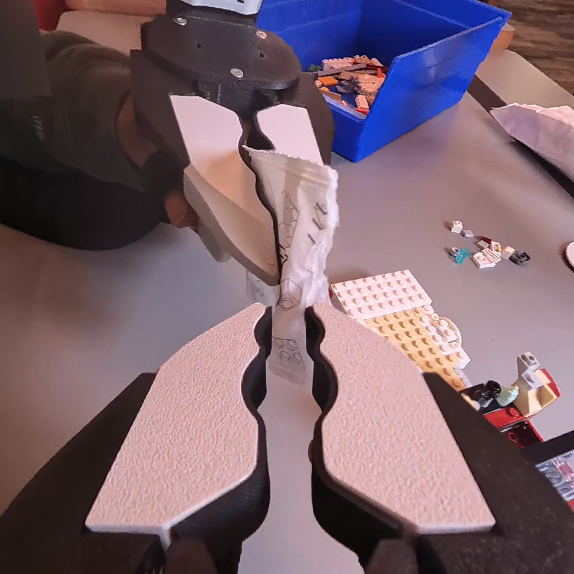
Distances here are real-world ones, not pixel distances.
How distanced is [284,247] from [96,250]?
0.685 feet

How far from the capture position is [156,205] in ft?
1.051

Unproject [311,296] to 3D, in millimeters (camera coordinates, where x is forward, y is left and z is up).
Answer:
(139, -8, -4)

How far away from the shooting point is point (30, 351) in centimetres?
23.6

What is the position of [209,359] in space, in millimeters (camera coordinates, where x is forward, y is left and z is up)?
(98, 19, -19)

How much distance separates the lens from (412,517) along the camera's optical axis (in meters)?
0.060

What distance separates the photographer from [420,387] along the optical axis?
89mm

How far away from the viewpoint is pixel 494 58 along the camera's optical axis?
2.442 ft

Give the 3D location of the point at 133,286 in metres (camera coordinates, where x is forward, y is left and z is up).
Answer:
(0.281, 0.107, -0.002)

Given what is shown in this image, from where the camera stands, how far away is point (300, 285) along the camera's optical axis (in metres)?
0.137

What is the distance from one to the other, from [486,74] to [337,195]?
467 mm

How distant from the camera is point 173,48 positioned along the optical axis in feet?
0.632

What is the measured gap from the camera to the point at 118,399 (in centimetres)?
8.6

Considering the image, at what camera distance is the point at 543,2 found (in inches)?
190.03
